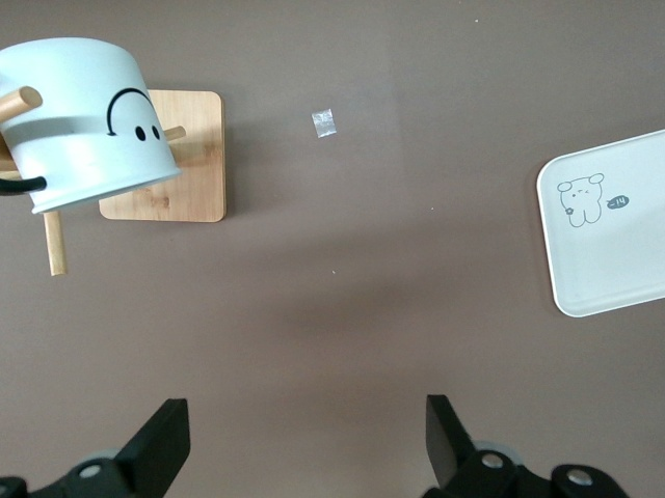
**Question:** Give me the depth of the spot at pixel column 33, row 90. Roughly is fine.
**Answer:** 18 cm

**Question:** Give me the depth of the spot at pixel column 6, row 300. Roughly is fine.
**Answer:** 55 cm

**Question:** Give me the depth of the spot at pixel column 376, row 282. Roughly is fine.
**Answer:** 54 cm

